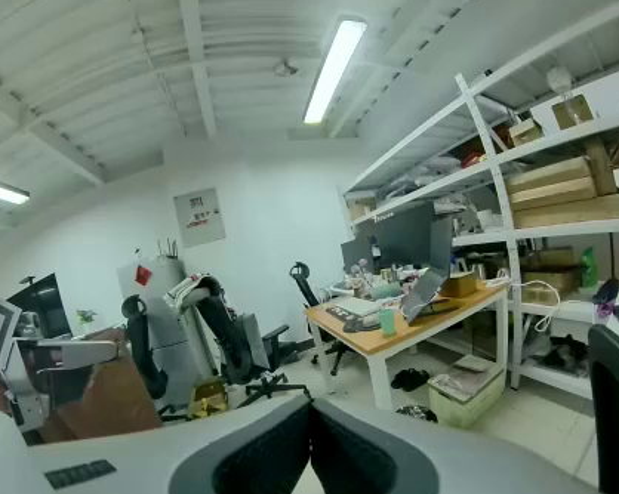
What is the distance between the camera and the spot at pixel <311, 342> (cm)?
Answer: 258.3 centimeters.
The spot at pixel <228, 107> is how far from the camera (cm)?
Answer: 220.3 centimeters.
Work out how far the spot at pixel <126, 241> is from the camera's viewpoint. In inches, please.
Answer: 87.9 inches.
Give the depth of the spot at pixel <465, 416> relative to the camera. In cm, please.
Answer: 83.7 centimeters.
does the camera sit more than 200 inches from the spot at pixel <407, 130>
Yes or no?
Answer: No.
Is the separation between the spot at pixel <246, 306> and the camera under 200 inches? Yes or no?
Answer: Yes.
